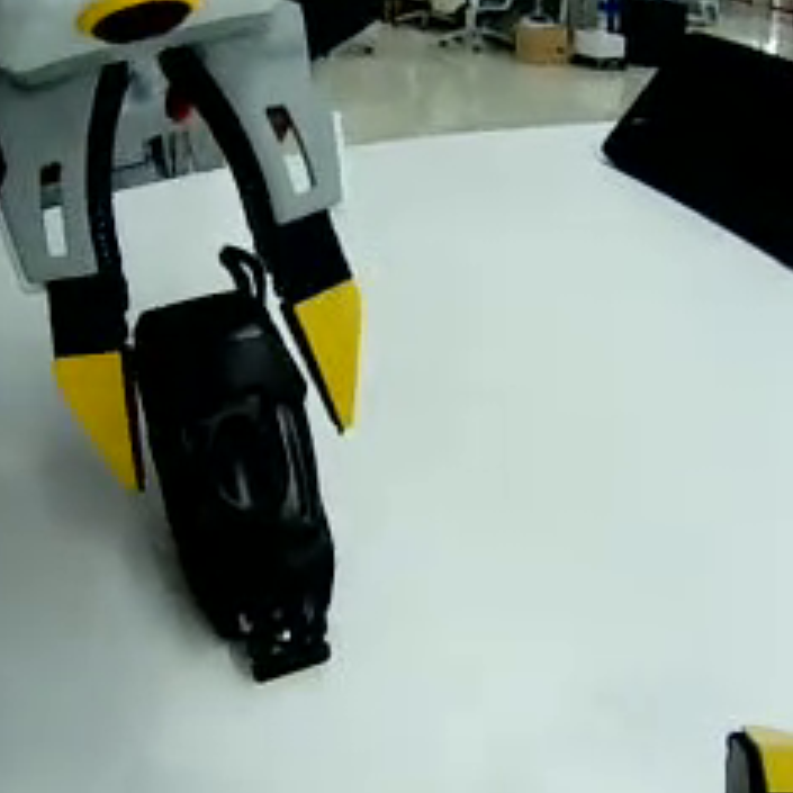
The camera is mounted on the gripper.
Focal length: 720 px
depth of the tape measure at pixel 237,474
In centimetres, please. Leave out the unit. 18.6
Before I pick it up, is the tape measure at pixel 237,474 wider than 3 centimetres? yes
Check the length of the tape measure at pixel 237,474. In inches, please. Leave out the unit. 4.3
